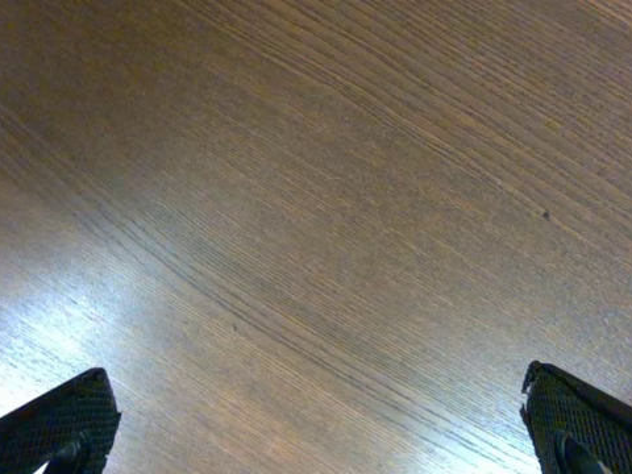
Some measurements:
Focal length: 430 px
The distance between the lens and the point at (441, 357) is 27.9 cm.
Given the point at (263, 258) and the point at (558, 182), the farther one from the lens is the point at (263, 258).
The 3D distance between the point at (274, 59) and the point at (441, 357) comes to 21.7 cm.
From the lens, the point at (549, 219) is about 24.7 cm away.
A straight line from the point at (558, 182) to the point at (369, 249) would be 11.7 cm long.
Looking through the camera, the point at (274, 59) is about 26.2 cm away.
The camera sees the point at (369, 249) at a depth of 27.4 cm.
